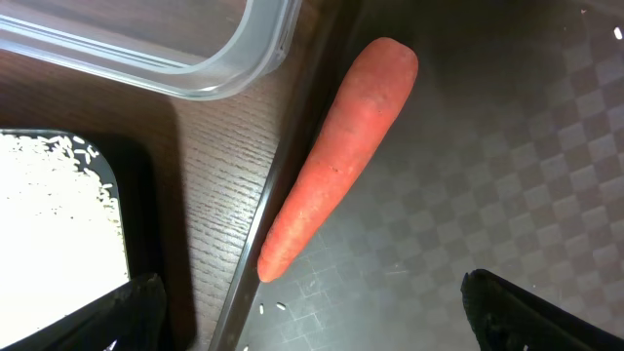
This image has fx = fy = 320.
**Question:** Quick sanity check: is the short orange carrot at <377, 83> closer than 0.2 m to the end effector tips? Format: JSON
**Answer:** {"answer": true}

